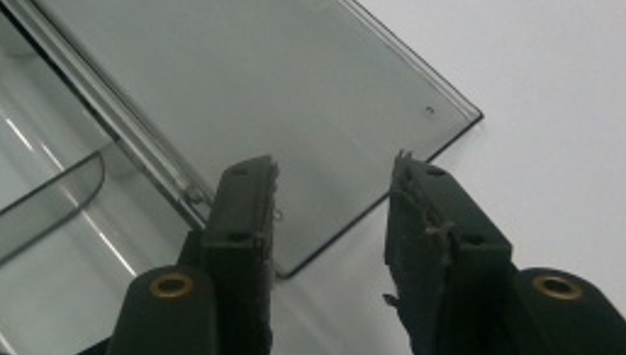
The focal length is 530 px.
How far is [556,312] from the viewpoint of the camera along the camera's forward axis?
0.067 m

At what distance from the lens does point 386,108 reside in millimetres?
206

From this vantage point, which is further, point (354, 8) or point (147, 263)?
point (354, 8)

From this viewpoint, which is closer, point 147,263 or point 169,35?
point 147,263

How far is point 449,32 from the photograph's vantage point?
0.768 ft

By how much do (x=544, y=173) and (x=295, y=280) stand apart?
10.9 centimetres

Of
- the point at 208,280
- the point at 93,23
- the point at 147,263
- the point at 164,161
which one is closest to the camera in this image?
the point at 208,280

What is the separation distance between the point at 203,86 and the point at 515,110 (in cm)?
12.6

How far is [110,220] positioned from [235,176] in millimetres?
80

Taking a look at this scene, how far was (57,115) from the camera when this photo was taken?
0.170 meters

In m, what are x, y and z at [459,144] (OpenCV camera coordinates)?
(0.055, -0.013, 0.206)

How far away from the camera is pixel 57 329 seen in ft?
0.464

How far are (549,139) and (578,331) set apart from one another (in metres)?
0.170

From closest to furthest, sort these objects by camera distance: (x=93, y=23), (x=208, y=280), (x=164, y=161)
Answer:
(x=208, y=280) → (x=164, y=161) → (x=93, y=23)

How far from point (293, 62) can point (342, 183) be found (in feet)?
0.178

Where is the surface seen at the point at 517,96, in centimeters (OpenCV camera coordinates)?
(8.5, -3.4, 22.6)

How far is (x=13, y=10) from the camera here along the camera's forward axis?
13.3 cm

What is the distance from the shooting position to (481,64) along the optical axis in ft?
0.754

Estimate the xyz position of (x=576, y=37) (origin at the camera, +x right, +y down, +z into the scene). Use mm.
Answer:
(121, -65, 252)

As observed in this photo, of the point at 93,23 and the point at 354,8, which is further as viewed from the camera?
the point at 354,8

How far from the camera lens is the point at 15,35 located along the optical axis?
181mm

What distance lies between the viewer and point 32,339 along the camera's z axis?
0.456 ft

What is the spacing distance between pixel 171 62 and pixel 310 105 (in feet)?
0.176
